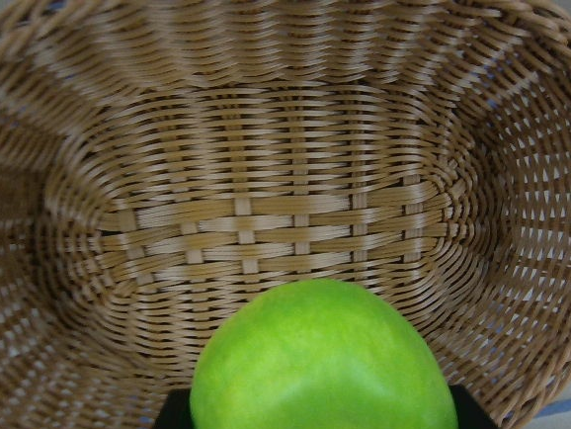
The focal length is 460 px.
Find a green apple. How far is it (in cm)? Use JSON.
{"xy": [322, 386], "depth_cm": 12.5}
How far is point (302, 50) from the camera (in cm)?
23.1
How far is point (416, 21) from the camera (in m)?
0.219
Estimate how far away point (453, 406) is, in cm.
13.4
